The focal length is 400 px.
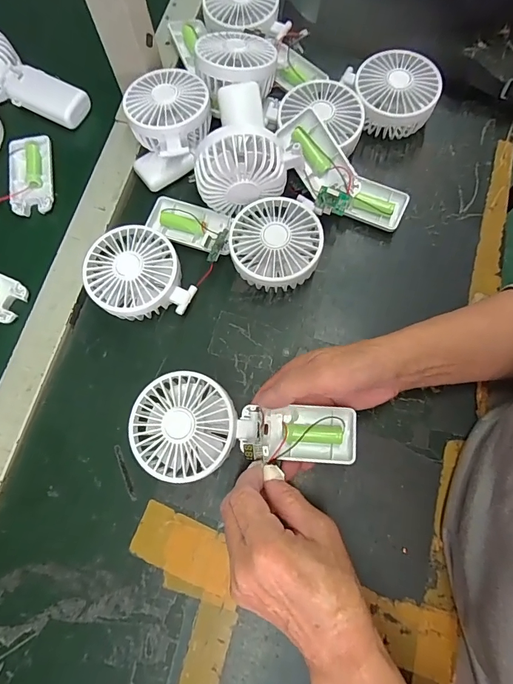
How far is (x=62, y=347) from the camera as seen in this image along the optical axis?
0.39 metres

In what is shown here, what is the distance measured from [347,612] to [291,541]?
5.0 centimetres

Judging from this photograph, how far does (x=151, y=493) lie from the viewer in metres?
0.35

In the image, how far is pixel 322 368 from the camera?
0.30 m

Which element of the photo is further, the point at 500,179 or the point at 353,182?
the point at 500,179

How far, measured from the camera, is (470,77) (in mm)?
428

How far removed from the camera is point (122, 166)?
0.43 metres

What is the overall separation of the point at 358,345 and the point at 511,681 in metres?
0.21

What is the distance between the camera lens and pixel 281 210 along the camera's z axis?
0.40 m

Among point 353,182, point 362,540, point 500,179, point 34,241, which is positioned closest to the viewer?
point 362,540

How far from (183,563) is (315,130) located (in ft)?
1.33

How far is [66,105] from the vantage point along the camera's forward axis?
0.44 m

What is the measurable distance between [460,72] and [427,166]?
0.10m

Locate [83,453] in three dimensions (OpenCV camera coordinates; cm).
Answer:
(-15.8, 10.2, 36.4)

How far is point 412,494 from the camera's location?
0.34 m

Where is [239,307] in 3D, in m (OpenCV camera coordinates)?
(-0.018, -0.035, 0.396)

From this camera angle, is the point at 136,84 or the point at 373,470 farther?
the point at 136,84

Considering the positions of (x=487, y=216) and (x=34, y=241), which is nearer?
(x=487, y=216)

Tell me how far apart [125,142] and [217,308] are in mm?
220

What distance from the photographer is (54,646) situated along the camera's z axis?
0.32 meters

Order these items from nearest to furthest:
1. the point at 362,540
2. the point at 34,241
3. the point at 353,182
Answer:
1. the point at 362,540
2. the point at 353,182
3. the point at 34,241

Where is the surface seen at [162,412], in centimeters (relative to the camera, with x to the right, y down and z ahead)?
(-7.9, 5.9, 33.0)

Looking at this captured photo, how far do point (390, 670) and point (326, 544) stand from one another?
0.07 meters
